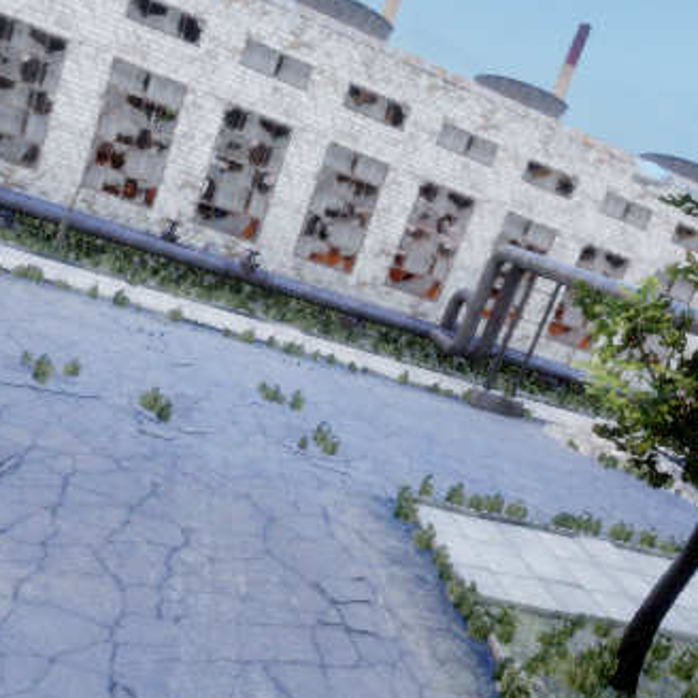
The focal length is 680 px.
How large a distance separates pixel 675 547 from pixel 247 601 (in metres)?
11.1

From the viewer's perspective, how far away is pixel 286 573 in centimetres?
936

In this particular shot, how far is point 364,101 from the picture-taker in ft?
133

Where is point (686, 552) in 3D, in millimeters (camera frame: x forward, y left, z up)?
(9025, -4484, -2700)

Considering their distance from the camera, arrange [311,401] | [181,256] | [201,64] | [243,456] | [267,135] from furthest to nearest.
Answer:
[267,135] > [201,64] > [181,256] > [311,401] > [243,456]

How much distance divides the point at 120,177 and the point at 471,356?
24.3 metres

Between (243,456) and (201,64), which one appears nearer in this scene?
(243,456)

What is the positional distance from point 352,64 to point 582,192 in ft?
40.9

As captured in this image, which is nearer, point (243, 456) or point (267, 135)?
point (243, 456)

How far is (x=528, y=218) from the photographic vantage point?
32169 millimetres

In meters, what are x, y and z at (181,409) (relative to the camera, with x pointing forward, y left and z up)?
(13.47, 3.31, -1.20)

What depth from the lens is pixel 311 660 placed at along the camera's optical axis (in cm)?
783

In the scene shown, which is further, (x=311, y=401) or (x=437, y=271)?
(x=437, y=271)

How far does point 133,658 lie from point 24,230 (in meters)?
19.2

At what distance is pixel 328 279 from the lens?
30803mm

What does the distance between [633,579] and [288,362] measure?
10.7 metres

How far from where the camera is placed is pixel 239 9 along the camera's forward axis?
2678cm

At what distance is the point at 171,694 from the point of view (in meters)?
6.65

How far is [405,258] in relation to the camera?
152 ft

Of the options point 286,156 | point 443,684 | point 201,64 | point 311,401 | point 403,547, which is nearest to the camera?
point 443,684

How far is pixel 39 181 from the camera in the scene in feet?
88.4

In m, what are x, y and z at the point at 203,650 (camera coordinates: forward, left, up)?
(7.38, 1.58, -3.27)

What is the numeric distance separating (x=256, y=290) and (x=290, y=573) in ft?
63.9
